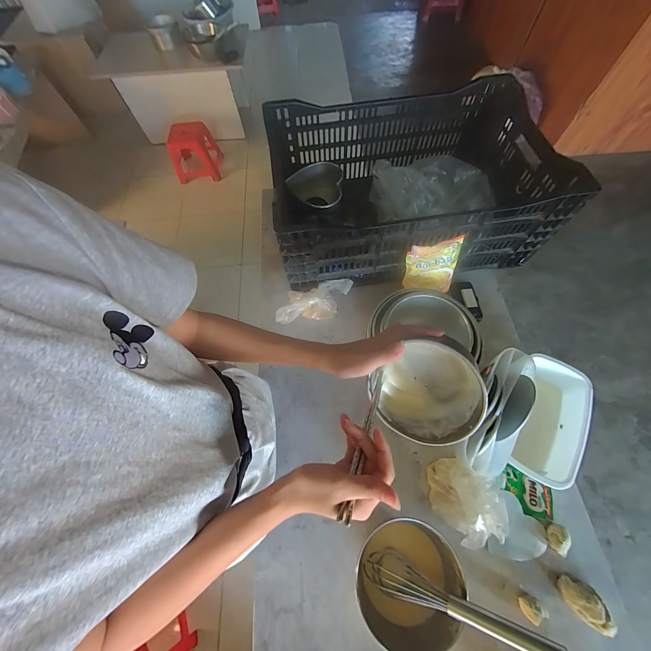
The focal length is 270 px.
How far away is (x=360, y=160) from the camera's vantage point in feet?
2.574

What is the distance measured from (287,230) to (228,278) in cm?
112.8

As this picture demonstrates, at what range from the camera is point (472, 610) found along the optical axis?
1.242 ft

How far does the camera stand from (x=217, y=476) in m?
0.265

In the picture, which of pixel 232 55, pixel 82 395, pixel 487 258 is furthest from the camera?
pixel 232 55

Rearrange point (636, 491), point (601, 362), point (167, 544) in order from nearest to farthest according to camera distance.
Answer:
point (167, 544) < point (636, 491) < point (601, 362)

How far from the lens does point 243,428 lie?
34.9 cm

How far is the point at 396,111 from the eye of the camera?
2.235 ft

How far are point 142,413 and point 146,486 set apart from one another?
0.055 meters

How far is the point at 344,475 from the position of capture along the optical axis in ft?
0.819

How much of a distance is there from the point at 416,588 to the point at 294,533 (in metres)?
0.209

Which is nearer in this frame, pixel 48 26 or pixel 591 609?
pixel 591 609

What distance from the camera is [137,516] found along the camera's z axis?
7.62 inches

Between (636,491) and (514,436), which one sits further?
(636,491)

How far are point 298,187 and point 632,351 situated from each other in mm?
1718

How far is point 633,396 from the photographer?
4.051 feet

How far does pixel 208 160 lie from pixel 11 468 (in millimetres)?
2051

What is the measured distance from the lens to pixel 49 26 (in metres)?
1.584

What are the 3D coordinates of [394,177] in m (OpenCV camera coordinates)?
(0.177, -0.382, 0.708)

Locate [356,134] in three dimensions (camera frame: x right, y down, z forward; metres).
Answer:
(0.081, -0.498, 0.718)

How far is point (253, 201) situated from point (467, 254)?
164.7 cm

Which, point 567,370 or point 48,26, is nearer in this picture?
point 567,370

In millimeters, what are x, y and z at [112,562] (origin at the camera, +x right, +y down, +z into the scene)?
(-146, 163, 188)
